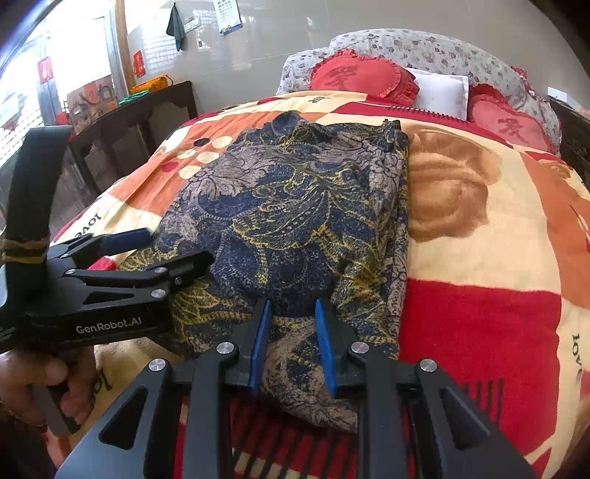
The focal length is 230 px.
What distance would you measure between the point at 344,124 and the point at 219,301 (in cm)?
22.7

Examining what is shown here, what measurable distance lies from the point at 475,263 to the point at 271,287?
0.145m

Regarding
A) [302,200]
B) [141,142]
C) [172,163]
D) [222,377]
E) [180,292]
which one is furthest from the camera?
[141,142]

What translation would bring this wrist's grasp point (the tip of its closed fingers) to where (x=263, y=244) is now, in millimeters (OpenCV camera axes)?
(-20, -38, 3)

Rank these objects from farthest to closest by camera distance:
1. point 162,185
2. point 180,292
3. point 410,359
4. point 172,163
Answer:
1. point 172,163
2. point 162,185
3. point 180,292
4. point 410,359

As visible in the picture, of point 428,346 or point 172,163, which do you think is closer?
point 428,346

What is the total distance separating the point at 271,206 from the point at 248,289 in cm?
6.2

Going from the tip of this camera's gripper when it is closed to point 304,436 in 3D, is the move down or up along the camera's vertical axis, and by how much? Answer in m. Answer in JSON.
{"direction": "down", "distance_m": 0.050}

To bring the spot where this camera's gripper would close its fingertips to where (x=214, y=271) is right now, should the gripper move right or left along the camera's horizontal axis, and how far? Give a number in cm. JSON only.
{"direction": "left", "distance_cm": 5.1}

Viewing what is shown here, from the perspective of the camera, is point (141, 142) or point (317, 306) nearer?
point (317, 306)

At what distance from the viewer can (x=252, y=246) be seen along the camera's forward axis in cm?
13.4

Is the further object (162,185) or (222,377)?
(162,185)

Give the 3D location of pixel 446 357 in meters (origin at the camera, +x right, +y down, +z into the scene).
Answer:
(0.083, 0.061, 0.095)

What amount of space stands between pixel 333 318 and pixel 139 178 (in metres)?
0.360

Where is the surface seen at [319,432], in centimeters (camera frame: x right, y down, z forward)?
(1.1, 8.5, 7.8)

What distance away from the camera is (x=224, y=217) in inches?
6.25

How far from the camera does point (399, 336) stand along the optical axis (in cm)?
10.9

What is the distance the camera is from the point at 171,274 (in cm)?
11.8

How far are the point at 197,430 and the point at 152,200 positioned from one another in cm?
29.1

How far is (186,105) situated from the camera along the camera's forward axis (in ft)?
4.516

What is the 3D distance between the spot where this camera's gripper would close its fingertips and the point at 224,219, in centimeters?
8.2

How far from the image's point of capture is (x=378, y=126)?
0.225 m

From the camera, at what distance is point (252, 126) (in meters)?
0.323

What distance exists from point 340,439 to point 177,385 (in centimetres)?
7.4

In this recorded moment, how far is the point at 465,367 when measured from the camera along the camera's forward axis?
87 mm

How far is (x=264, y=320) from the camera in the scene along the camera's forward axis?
9.7 centimetres

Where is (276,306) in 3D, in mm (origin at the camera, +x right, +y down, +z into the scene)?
(-10, 31, 117)
